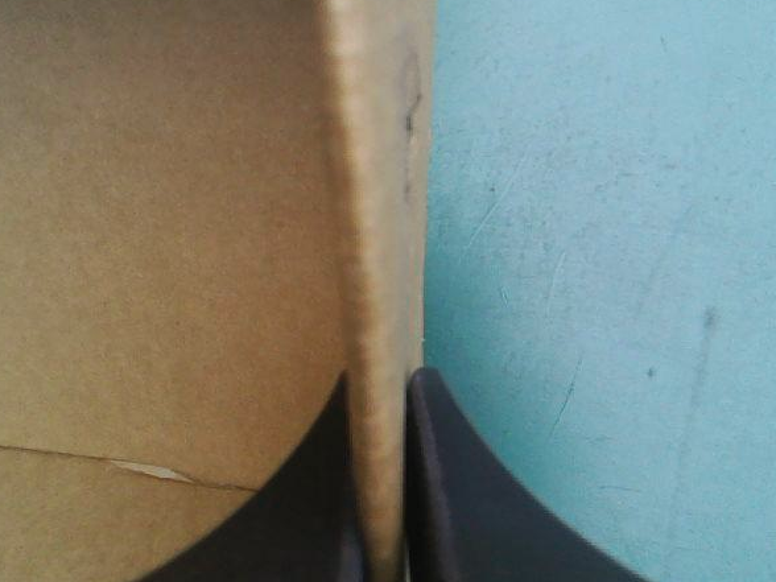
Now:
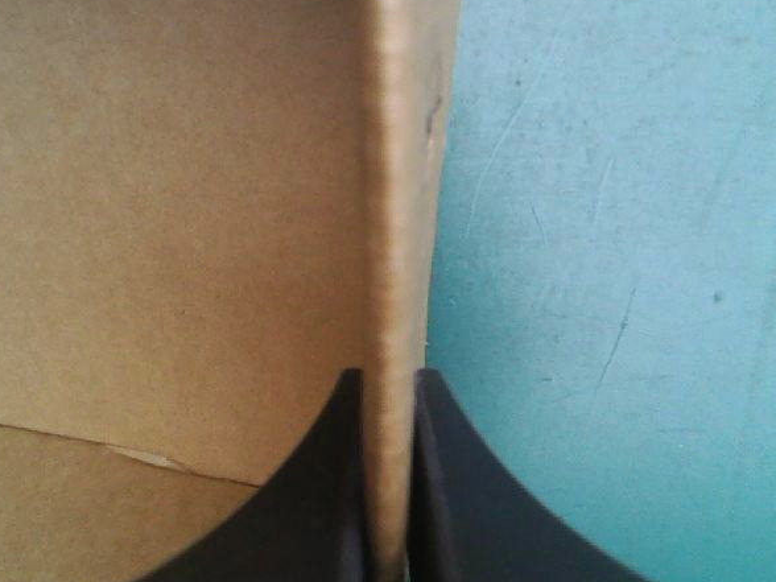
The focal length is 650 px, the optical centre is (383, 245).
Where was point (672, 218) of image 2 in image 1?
[613, 303]
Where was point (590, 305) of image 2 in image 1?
[543, 371]
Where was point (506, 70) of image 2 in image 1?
[483, 180]
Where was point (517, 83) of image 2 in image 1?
[492, 190]
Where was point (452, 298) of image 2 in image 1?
[429, 356]
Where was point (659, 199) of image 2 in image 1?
[602, 287]
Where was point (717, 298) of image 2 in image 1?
[651, 374]
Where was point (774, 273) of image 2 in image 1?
[699, 356]
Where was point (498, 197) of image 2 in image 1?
[471, 276]
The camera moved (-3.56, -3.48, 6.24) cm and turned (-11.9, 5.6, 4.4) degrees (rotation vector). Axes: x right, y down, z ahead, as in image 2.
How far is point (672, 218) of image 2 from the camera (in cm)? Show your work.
Same point in image 1: (613, 303)
Lens distortion: small
Corrected for the turn = (613, 303) rotated by (11.9, -5.6, -4.4) degrees = (543, 153)
Disparity in x = 543 - 672 = -129 px
Pixels from centre = 543 - 383 = 160 px
Depth = (focal length * move right - pixels from centre * move ahead) / disparity = (650 * (-3.56) - 160 * 6.24) / (-129) = (-2314 - 998.4) / (-129) = -3312.4 / (-129) = 25.7 cm
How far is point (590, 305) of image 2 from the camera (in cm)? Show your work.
Same point in image 1: (543, 371)
Lens distortion: small
Corrected for the turn = (543, 371) rotated by (11.9, -5.6, -4.4) degrees = (479, 224)
Disparity in x = 479 - 590 = -111 px
Pixels from centre = 479 - 383 = 96 px
Depth = (focal length * move right - pixels from centre * move ahead) / disparity = (650 * (-3.56) - 96 * 6.24) / (-111) = (-2314 - 599.04) / (-111) = -2913.04 / (-111) = 26.2 cm
